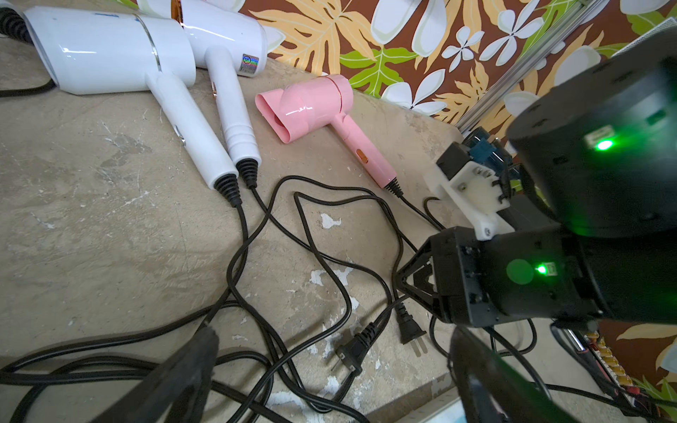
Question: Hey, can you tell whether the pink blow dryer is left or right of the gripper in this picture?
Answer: left

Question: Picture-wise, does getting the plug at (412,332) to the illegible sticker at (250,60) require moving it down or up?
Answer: up

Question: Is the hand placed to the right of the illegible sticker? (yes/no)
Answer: Yes

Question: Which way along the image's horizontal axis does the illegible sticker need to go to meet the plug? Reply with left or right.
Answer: right

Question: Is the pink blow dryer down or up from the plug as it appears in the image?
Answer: up

